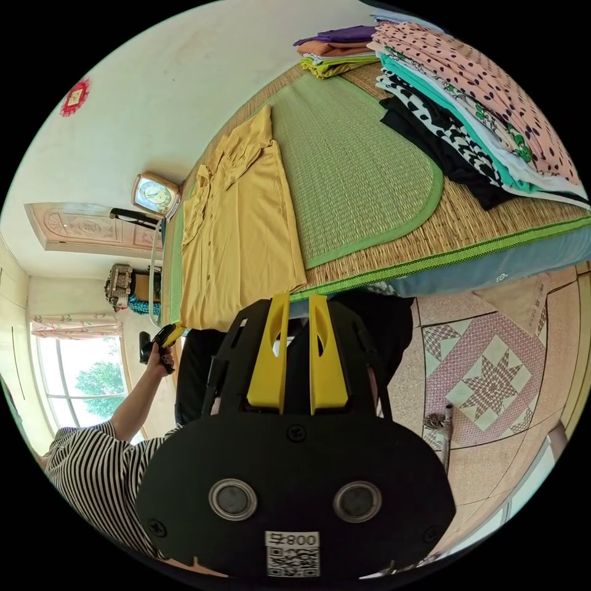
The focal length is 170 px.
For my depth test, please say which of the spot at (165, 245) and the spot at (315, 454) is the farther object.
The spot at (165, 245), it's more distant.
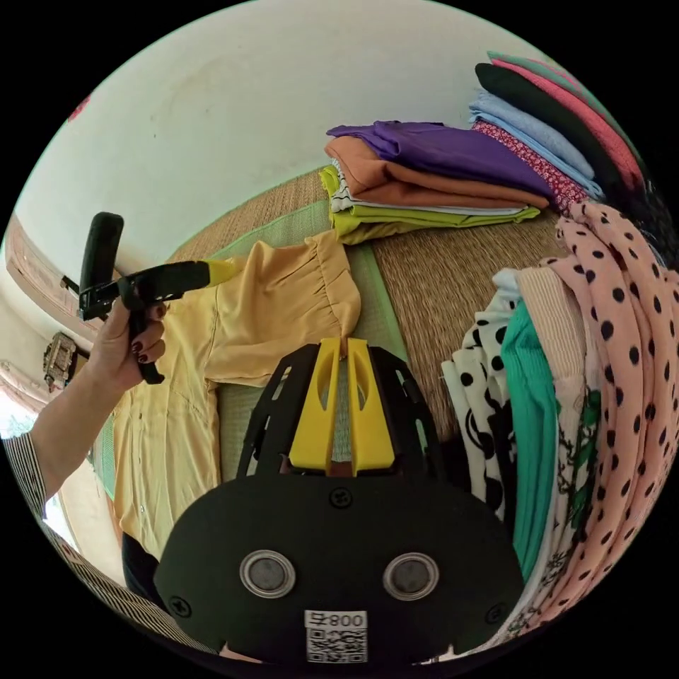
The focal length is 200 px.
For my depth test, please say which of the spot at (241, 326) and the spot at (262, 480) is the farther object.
The spot at (241, 326), it's more distant.
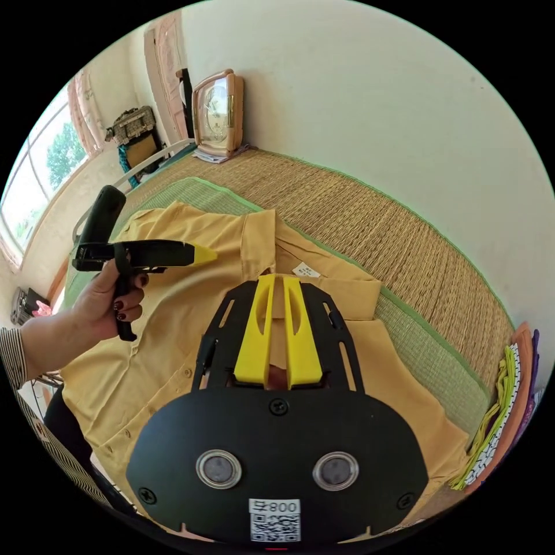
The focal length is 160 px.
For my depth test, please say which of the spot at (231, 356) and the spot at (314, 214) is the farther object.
The spot at (314, 214), it's more distant.
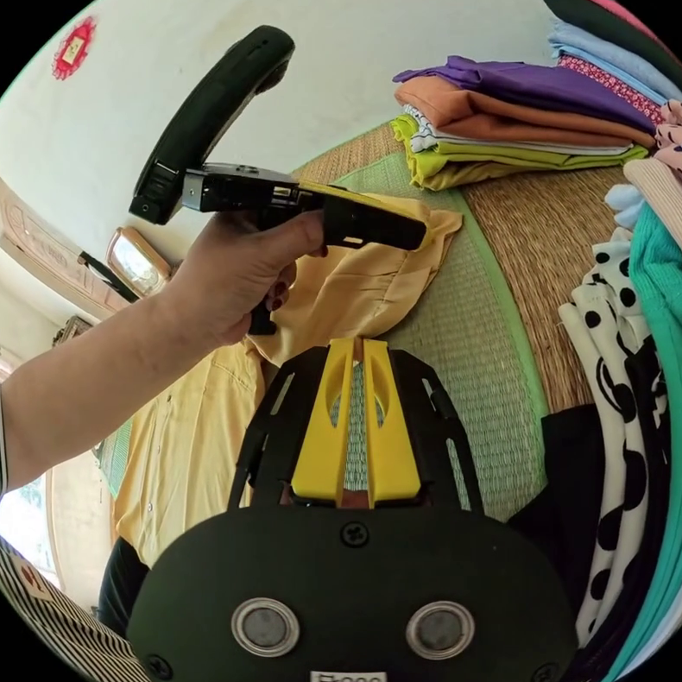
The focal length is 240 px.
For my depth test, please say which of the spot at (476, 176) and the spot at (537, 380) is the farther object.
The spot at (476, 176), it's more distant.
